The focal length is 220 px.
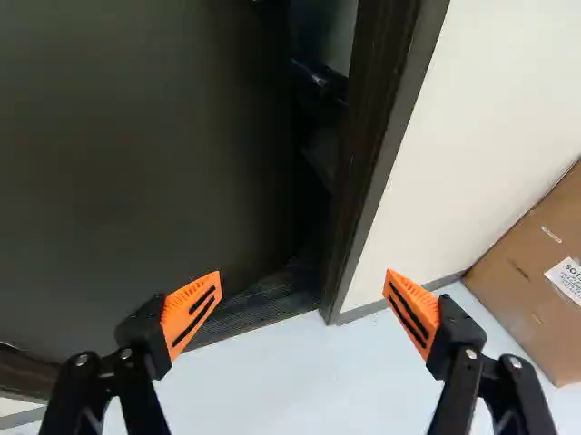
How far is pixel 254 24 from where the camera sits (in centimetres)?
42.6

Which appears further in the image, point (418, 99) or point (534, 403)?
point (418, 99)

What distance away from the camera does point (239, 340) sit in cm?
86.9

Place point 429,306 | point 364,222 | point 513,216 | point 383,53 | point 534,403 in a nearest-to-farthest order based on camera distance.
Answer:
1. point 534,403
2. point 429,306
3. point 383,53
4. point 364,222
5. point 513,216

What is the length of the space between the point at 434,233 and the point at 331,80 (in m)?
0.800

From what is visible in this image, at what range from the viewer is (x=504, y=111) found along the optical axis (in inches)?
14.28

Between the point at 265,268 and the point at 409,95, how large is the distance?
90.4cm

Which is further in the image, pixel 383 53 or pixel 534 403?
pixel 383 53

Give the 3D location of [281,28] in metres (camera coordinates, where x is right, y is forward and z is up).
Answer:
(-0.035, 0.452, 0.417)

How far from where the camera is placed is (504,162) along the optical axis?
1.533 feet

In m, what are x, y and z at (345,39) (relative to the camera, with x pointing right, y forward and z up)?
(0.195, 0.884, 0.771)

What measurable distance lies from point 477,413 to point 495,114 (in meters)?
0.929

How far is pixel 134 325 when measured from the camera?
106 millimetres

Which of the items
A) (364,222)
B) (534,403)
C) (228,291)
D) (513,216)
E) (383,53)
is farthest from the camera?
(228,291)

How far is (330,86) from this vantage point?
946mm

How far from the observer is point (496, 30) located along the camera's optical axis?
0.260m

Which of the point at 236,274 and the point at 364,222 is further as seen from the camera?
the point at 236,274

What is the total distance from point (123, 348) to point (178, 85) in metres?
0.490

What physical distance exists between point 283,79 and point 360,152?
320mm

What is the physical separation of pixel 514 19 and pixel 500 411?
427 mm

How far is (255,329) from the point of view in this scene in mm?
900

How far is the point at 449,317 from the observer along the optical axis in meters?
0.121

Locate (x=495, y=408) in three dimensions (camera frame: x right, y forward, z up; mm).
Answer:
(93, 97, -86)
